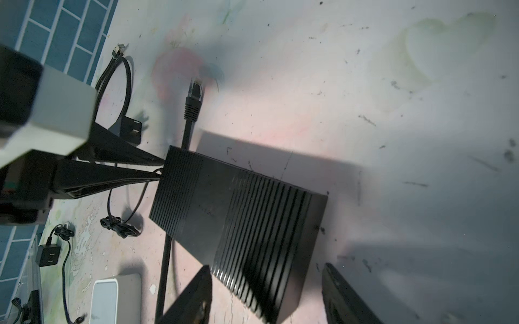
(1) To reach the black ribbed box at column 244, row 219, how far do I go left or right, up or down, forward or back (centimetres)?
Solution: 1.0 centimeters to the left, 1.4 centimeters up and 2.3 centimeters forward
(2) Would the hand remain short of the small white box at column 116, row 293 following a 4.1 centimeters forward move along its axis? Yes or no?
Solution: yes
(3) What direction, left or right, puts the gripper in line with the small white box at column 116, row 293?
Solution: left
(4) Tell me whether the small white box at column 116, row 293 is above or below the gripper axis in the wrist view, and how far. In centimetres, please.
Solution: 10.7 centimeters down
